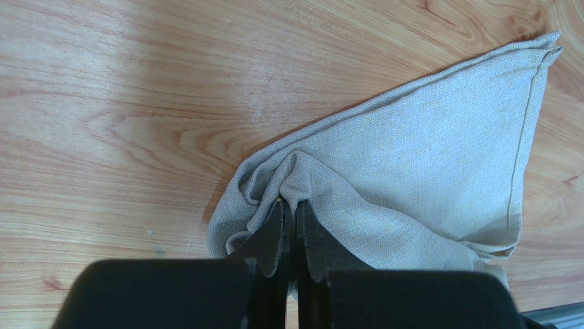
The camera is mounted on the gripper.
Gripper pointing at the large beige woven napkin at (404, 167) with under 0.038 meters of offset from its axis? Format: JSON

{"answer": false}

